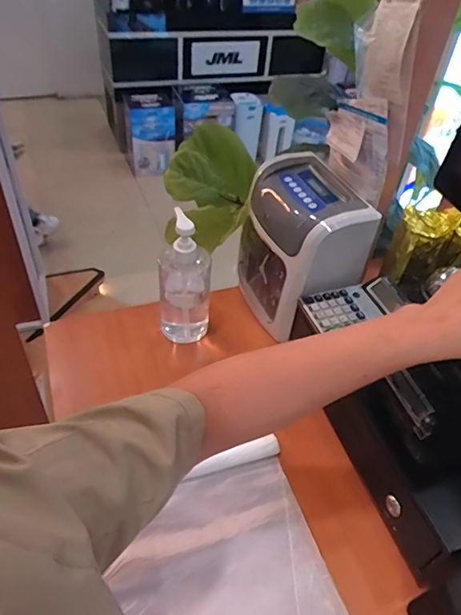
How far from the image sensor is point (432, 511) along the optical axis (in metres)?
0.45

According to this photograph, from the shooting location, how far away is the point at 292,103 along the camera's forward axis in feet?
2.75

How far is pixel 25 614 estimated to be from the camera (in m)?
0.19

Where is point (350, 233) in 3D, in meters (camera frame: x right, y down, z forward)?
(0.150, -0.093, 0.576)

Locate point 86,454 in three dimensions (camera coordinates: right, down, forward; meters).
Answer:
(-0.084, 0.086, 0.268)

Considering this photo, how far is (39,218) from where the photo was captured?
7.634ft

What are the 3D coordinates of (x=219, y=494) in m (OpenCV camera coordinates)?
(-0.012, 0.212, 0.520)

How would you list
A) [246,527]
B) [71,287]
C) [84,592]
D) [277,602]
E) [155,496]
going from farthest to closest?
[71,287]
[246,527]
[277,602]
[155,496]
[84,592]

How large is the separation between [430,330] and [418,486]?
0.757ft

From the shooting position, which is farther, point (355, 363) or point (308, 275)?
point (308, 275)

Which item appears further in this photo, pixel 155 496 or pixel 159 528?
pixel 159 528

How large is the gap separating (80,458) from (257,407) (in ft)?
0.41

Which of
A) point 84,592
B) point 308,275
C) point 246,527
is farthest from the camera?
point 308,275

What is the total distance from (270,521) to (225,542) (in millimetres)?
54

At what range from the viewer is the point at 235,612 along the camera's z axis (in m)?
0.44

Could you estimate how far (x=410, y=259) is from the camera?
658 millimetres

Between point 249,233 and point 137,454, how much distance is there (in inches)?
20.50

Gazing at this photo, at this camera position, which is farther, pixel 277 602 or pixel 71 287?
pixel 71 287

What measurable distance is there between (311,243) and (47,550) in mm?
451

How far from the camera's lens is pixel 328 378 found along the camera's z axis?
1.064ft

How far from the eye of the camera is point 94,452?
0.893 ft

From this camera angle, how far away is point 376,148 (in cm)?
55.8

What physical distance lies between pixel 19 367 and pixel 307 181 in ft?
3.19
